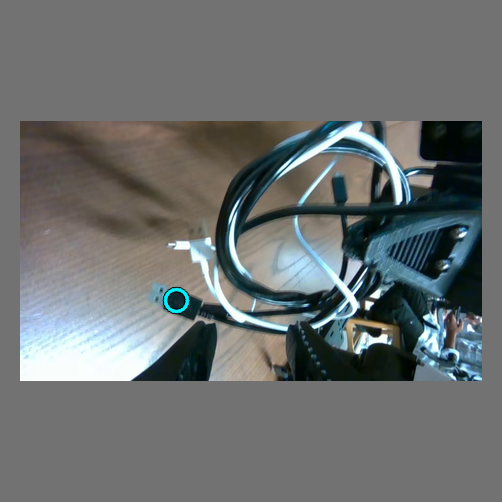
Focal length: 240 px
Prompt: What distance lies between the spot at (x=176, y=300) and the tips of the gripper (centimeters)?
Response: 6.4

